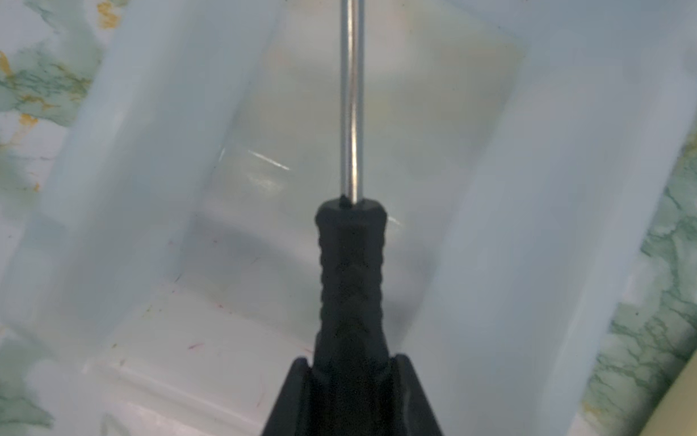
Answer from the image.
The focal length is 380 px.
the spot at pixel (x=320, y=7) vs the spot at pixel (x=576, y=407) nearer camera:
the spot at pixel (x=576, y=407)
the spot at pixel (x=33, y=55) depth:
13.9 centimetres
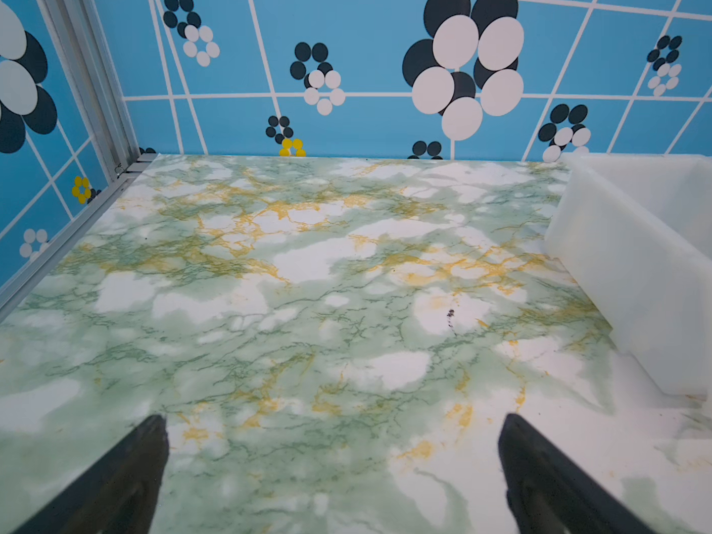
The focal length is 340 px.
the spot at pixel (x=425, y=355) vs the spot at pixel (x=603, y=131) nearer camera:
the spot at pixel (x=425, y=355)
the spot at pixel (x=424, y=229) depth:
33.5 centimetres
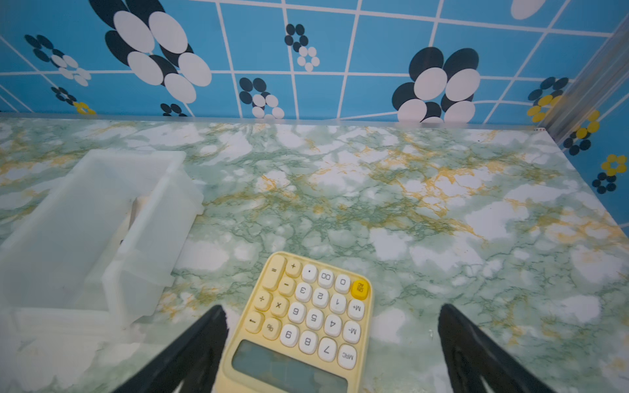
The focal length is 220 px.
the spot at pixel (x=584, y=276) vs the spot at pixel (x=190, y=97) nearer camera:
the spot at pixel (x=584, y=276)
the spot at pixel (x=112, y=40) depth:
36.5 centimetres
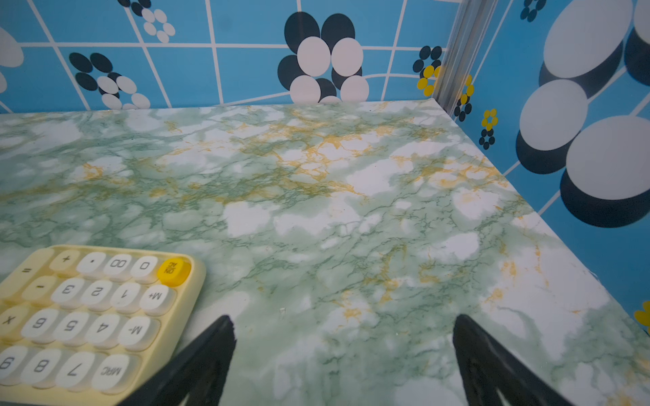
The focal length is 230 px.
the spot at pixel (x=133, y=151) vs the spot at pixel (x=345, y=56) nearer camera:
the spot at pixel (x=133, y=151)
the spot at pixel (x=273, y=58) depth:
37.1 centimetres
